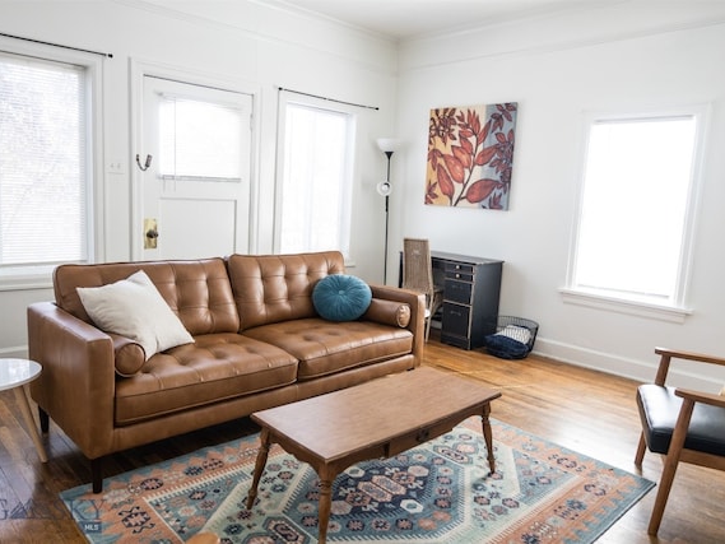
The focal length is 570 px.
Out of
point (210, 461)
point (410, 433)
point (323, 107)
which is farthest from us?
point (323, 107)

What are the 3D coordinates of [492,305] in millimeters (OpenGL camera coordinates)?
(1195, -305, -5218)

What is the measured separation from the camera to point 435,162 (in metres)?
5.73

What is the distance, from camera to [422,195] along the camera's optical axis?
592 centimetres

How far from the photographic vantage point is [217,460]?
9.03 feet

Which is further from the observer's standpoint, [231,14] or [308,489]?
[231,14]

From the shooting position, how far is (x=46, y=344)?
8.82ft

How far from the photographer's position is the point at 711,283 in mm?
4049

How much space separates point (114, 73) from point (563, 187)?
3.63 m

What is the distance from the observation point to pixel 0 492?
238 cm

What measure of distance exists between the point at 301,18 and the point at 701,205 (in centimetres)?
364

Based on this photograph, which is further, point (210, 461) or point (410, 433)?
point (210, 461)

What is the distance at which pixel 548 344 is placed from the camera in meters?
4.98

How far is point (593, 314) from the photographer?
469 cm

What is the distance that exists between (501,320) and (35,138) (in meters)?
4.03

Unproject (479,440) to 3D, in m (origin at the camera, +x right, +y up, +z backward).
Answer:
(0.65, -0.93, -3.13)

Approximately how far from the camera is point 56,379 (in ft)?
8.56

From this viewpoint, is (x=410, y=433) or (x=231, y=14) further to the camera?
(x=231, y=14)

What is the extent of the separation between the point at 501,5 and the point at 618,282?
97.9 inches

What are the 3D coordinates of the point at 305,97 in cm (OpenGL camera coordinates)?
(-54, 163, -529)

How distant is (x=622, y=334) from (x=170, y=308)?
3.44 metres

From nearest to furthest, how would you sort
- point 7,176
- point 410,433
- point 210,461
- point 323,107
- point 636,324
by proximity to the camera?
point 410,433 → point 210,461 → point 7,176 → point 636,324 → point 323,107

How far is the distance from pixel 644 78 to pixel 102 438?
4332 mm
